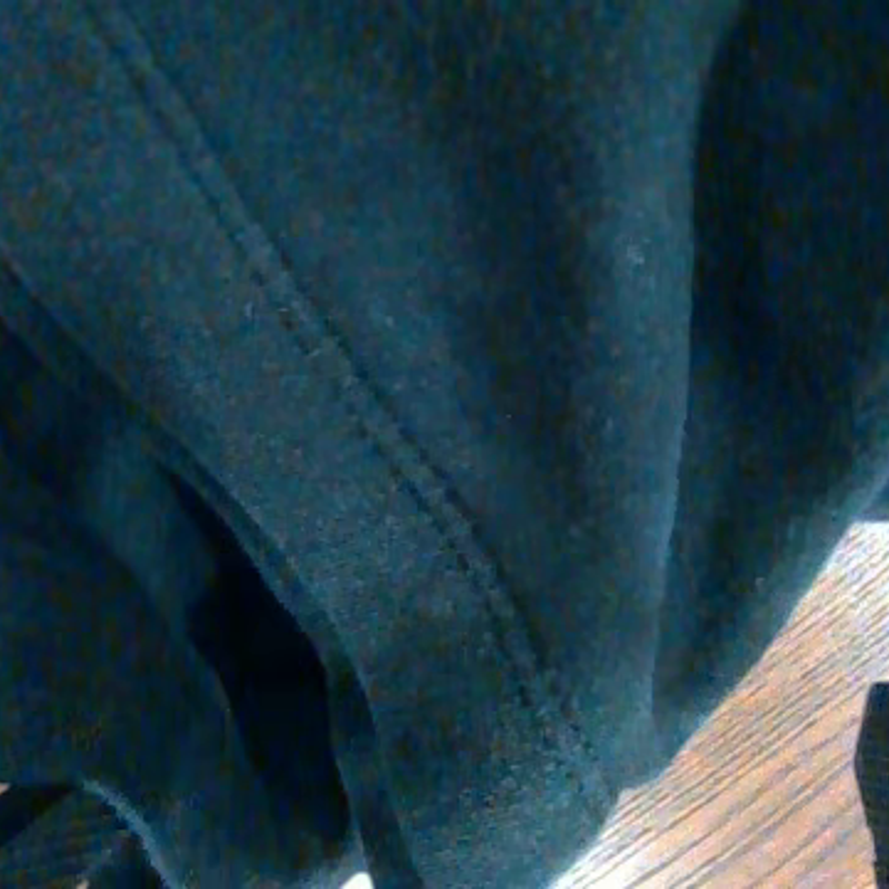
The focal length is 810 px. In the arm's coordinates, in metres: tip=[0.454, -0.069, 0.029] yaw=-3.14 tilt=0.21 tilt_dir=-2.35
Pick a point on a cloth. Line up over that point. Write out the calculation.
Cloth: at (472, 309)
Going straight down, the gripper lands at: (530, 729)
Error right in the picture ≈ -0.006 m
Error up in the picture ≈ 0.048 m
Picture right, in the arm's axes = (cos(yaw), sin(yaw)) = (cos(-3.14), sin(-3.14)) = (-1.000, -0.002)
Picture up, in the arm's axes = (-sin(yaw), cos(yaw)) = (0.002, -1.000)
Move = error right · picture right + error up · picture up = -0.006 · (-1.000, -0.002) + 0.048 · (0.002, -1.000) = (0.006, -0.048) m
Target = tip + move = (0.454, -0.069) + (0.006, -0.048) = (0.460, -0.117) m
Length of the move = √(0.006² + (-0.048)²) = 0.048 m
Already lined up (within 0.02 m)? 0.048 ≥ 0.02, so no
